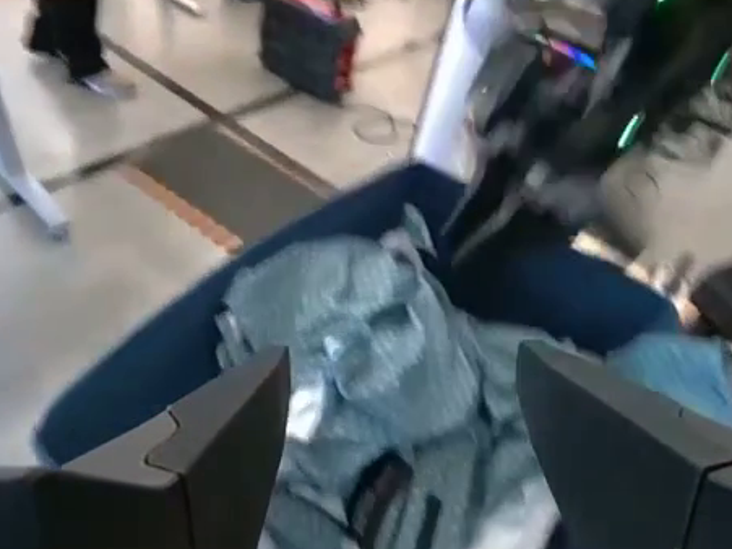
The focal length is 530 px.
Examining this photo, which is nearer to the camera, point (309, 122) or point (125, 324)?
point (125, 324)

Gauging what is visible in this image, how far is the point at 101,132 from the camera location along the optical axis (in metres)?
2.08

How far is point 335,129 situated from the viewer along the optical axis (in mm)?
2419

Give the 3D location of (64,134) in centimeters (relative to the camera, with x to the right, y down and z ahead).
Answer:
(-119.8, -55.6, 203.4)

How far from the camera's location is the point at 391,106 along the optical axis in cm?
266.8

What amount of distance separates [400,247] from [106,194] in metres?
1.70

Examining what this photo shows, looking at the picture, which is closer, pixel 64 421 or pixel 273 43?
pixel 64 421

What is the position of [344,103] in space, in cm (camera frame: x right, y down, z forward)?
(-10.8, -85.2, 261.2)

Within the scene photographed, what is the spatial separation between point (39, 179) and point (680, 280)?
6.428 ft

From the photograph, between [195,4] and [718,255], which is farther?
[195,4]

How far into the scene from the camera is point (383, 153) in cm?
234.5

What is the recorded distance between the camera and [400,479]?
0.32 metres

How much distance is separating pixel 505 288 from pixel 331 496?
26.2 cm

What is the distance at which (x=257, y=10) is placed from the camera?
321.6 cm

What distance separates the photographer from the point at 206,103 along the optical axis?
2.38 meters

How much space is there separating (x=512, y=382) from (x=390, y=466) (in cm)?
10.4

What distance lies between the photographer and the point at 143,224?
5.782ft
